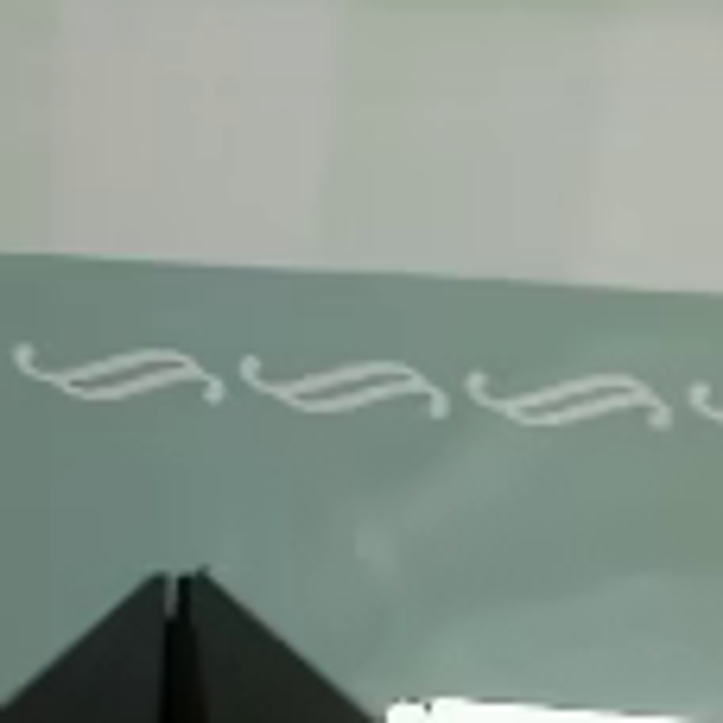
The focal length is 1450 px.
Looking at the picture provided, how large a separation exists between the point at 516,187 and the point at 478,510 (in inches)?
2.36

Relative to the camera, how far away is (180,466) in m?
0.25

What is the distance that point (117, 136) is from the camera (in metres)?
0.23

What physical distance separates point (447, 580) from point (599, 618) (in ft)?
0.10

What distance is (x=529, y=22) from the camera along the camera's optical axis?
0.23m

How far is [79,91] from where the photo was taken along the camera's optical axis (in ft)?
0.73

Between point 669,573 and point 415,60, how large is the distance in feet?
0.35

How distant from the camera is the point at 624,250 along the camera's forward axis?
24.6 cm

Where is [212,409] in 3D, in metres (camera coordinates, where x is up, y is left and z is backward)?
(-0.008, 0.025, -0.248)

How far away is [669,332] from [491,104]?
0.05m

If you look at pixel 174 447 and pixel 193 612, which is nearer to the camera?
pixel 193 612

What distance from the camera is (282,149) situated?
0.760 feet

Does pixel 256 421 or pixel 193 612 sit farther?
pixel 256 421

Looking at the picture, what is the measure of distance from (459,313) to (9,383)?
77 mm

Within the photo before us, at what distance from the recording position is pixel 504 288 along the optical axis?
0.25 meters

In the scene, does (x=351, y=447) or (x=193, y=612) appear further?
(x=351, y=447)

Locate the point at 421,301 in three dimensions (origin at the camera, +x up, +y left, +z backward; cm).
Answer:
(1.0, -1.0, -24.6)

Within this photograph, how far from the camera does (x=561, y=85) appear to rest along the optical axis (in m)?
0.23

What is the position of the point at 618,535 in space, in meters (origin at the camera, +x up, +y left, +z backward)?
(-0.031, -0.045, -0.269)

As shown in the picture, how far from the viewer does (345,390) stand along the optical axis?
0.25 meters

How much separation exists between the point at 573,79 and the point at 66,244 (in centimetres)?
8.4
